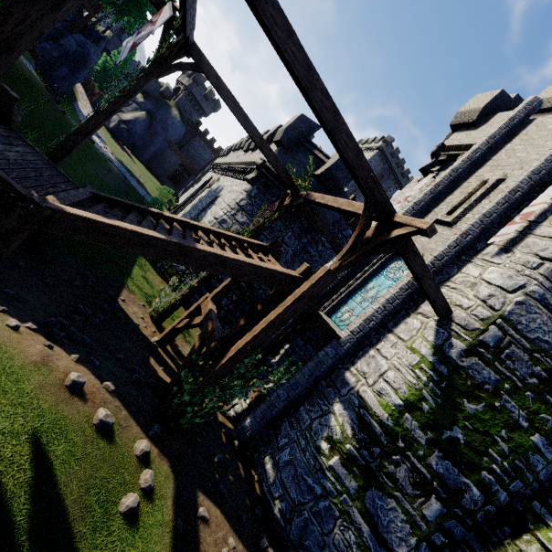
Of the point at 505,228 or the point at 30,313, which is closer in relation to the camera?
the point at 30,313

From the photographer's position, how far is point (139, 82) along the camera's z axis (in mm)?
8867

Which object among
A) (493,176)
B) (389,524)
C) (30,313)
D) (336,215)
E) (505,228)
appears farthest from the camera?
(336,215)

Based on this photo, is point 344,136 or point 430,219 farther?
point 430,219

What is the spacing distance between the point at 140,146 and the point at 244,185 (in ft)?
125

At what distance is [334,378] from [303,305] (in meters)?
3.60

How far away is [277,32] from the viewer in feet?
15.0

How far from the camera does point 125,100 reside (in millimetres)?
8927

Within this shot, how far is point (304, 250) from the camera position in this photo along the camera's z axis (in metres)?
17.0

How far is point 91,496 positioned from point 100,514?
10.2 inches

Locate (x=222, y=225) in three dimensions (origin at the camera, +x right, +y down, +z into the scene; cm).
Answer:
(-296, -284, 1615)

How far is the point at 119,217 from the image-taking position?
766 centimetres

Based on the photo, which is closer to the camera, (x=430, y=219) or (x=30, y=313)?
(x=30, y=313)

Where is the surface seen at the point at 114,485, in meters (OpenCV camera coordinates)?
(-2.43, 3.15, 4.49)

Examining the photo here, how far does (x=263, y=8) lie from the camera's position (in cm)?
441

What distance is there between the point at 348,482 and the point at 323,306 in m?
5.56

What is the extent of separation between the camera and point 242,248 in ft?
32.9

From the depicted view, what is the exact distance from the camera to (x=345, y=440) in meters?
7.53

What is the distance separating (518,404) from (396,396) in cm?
265

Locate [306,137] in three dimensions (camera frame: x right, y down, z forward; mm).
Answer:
(1644, -7457, 15518)

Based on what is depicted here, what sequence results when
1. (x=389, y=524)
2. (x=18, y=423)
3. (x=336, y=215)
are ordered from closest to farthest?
(x=18, y=423) → (x=389, y=524) → (x=336, y=215)

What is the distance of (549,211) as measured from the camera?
8.14 metres

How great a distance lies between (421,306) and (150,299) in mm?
10820
